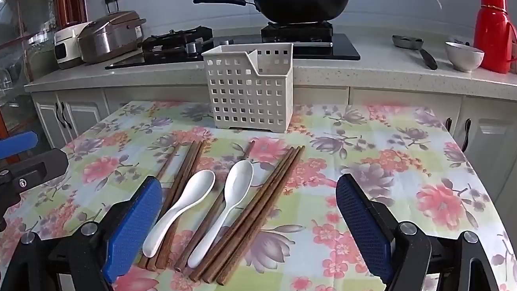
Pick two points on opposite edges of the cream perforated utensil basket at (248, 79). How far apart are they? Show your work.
True size ≈ 16.3 cm
Edges: (247, 44), (247, 128)
Apparent size = 128 - 44 = 84 px
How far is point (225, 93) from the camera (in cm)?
43.1
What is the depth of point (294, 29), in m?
0.658
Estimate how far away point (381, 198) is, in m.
0.260
